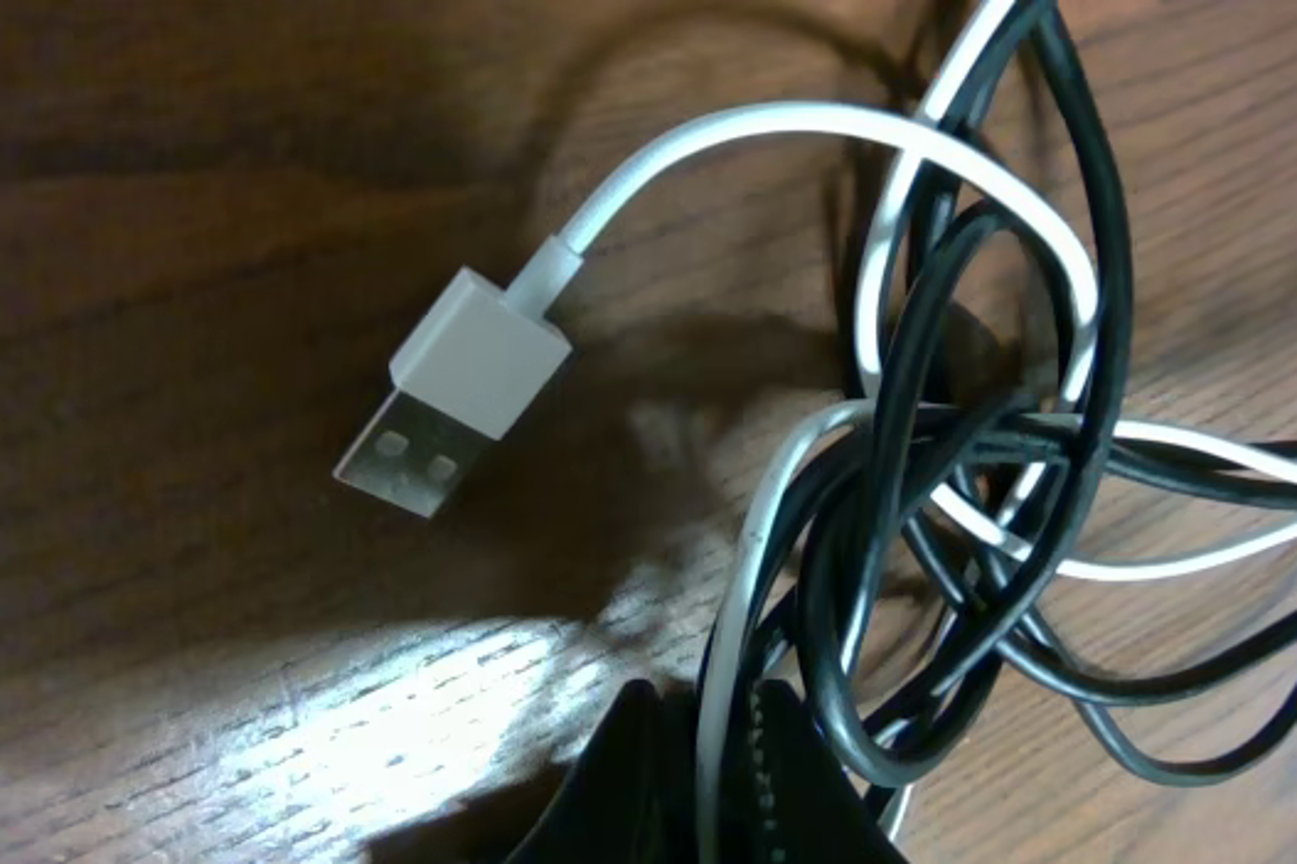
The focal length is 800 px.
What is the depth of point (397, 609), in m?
0.097
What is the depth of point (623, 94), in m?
0.090
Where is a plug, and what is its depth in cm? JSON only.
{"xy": [476, 360], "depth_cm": 8.6}
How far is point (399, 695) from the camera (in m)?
0.100
